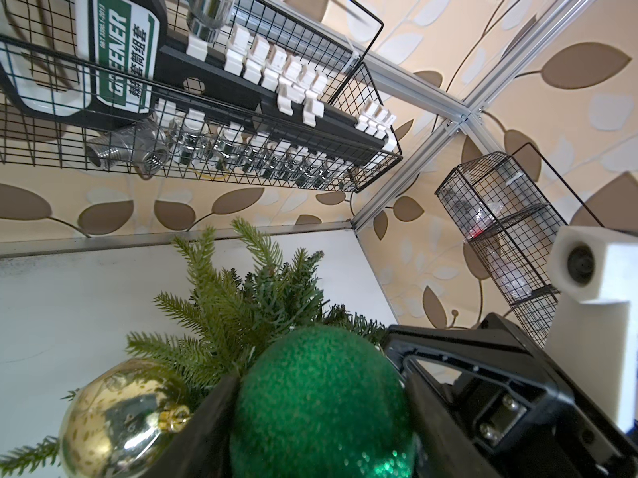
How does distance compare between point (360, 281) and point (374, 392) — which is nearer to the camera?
point (374, 392)

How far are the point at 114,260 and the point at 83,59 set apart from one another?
0.395 meters

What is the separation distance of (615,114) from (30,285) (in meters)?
0.956

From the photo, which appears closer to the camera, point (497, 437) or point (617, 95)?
point (497, 437)

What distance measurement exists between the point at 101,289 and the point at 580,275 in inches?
22.82

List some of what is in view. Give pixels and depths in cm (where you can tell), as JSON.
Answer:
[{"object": "gold ball", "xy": [118, 418]}, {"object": "green ball", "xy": [321, 404], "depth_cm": 6.9}]

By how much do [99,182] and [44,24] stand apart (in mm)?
217

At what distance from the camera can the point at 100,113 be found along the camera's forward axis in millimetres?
195

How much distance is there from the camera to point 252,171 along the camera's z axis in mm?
284

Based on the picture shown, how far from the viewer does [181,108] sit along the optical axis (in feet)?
0.691

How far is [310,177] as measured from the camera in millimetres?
313

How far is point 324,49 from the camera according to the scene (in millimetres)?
340

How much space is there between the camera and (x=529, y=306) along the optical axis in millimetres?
449

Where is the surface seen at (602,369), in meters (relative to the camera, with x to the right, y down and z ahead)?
(0.151, 0.065, 0.140)

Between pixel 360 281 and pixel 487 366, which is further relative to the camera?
pixel 360 281

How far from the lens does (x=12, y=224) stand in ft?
1.311

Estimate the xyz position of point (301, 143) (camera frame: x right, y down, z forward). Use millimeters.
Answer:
(-17, -91, 271)

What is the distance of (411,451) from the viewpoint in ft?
0.243
